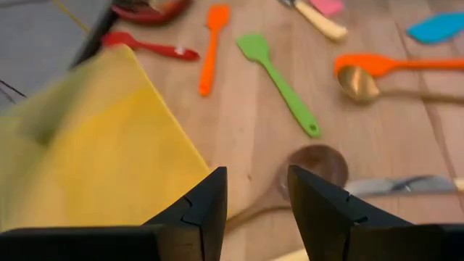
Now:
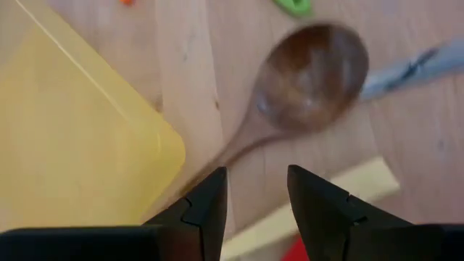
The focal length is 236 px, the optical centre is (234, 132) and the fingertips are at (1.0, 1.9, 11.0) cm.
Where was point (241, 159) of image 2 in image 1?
[259, 218]
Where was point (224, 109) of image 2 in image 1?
[254, 181]
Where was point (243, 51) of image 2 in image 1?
[274, 147]
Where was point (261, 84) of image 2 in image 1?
[283, 171]
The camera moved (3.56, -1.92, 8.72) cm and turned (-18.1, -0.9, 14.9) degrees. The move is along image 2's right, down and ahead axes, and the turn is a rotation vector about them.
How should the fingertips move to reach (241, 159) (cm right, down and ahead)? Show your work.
In image 1: (259, 218)
Lens distortion: small
With the camera's turn undone = (259, 218) rotated by (18.1, 0.9, -14.9) degrees = (272, 132)
Parallax in x = 272 − 241 = 31 px
Pixels from centre = 272 − 234 = 38 px
Depth = (focal length × move right − pixels from centre × move ahead) / parallax = (236 × 3.56 − 38 × 8.72) / 31 = (840.16 − 331.36) / 31 = 508.8 / 31 = 16.4 cm
Right of the camera = (x − centre x) × depth / focal length = (241 − 234) × 16.4 / 236 = 0.5 cm
Down from the camera = (y − centre y) × depth / focal length = (159 − 132) × 16.4 / 236 = 1.9 cm
Offset = (right, down, depth) − fingertips = (0.5, 1.9, 16.4) − (1.0, 1.9, 11.0) = (-0.5, 0.0, 5.4) cm
Between the fingers? no
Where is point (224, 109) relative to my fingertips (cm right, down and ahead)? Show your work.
In image 1: (254, 181)
Lens distortion: small
With the camera's turn undone = (254, 181) rotated by (18.1, 0.9, -14.9) degrees = (260, 99)
Parallax in x = 260 − 224 = 36 px
Pixels from centre = 260 − 234 = 26 px
Depth = (focal length × move right − pixels from centre × move ahead) / parallax = (236 × 3.56 − 26 × 8.72) / 36 = (840.16 − 226.72) / 36 = 613.44 / 36 = 17.0 cm
Right of the camera = (x − centre x) × depth / focal length = (224 − 234) × 17.0 / 236 = -0.7 cm
Down from the camera = (y − centre y) × depth / focal length = (109 − 132) × 17.0 / 236 = -1.7 cm
Offset = (right, down, depth) − fingertips = (-0.7, -1.7, 17.0) − (1.0, 1.9, 11.0) = (-1.7, -3.6, 6.0) cm
Between the fingers? no
